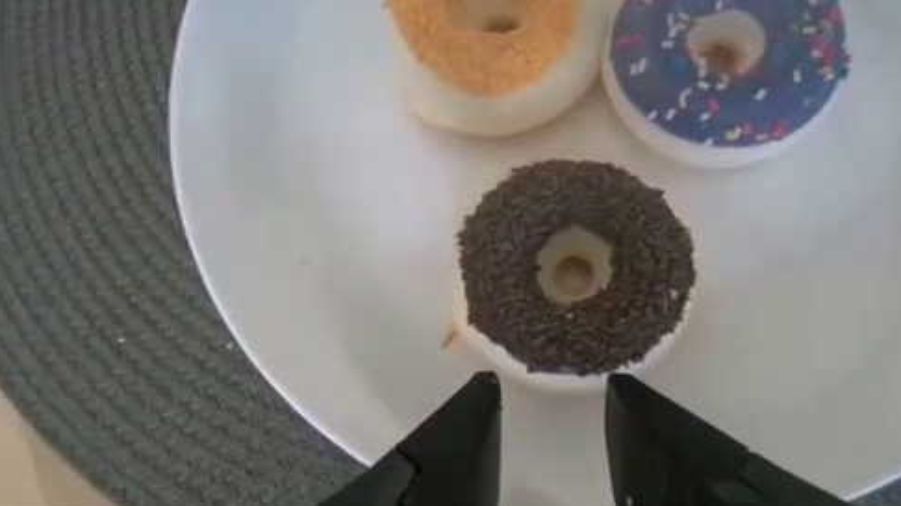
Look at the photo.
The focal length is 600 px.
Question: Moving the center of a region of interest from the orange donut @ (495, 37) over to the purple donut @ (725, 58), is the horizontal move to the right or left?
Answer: Right

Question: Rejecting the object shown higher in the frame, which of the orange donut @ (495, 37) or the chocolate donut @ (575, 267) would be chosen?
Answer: The chocolate donut

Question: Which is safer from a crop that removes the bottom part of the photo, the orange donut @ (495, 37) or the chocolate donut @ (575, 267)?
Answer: The orange donut

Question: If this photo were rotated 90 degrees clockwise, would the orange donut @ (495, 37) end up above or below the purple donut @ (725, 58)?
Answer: Above

